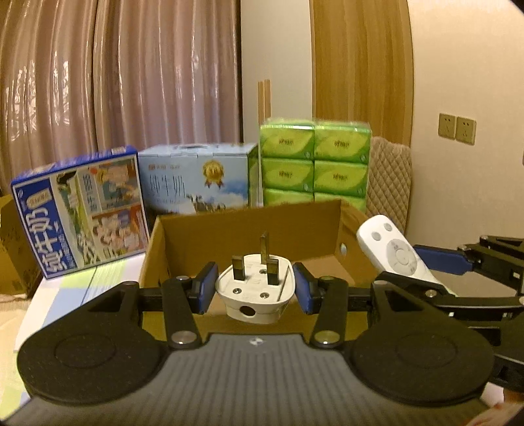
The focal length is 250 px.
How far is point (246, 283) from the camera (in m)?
0.132
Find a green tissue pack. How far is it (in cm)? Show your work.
Location: (288, 175)
Opposite edges: (286, 190), (288, 159)
Span in pixels = √((288 - 286)² + (190 - 159)²) = 31 px
Actual span ≈ 7.7 cm
Depth = focal length × actual span / span in pixels = 250 × 7.7 / 31 = 62.1 cm
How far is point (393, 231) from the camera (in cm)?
16.7
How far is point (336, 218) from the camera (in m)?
0.445
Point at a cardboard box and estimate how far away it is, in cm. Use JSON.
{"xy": [81, 207], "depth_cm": 38.1}
